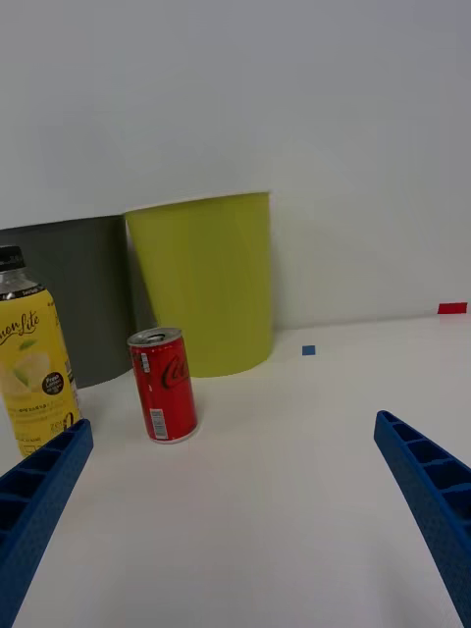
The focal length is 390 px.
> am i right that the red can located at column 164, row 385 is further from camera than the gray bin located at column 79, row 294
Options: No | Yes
No
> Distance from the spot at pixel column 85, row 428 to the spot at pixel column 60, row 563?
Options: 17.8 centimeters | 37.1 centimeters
17.8 centimeters
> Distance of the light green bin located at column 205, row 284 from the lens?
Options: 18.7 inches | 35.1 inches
18.7 inches
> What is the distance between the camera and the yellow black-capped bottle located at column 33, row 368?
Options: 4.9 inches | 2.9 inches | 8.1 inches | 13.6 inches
13.6 inches
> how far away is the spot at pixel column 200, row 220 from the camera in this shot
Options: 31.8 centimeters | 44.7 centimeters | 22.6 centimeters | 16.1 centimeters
44.7 centimeters
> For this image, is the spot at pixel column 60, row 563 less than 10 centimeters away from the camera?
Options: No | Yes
No
